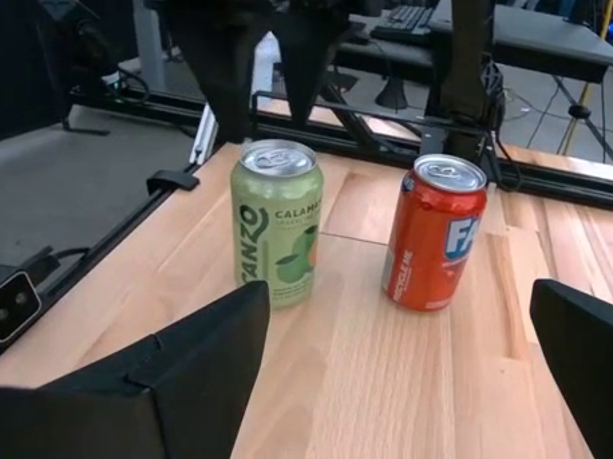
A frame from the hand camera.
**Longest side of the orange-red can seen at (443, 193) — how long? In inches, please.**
5.0 inches

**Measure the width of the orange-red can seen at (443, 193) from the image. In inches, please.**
2.4 inches

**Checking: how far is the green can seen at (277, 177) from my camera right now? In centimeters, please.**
29.0 centimeters

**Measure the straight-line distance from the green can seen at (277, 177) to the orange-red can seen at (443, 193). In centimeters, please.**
11.4 centimeters

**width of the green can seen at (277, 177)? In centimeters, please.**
6.1 centimeters

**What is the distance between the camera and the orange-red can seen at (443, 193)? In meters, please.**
0.303 meters

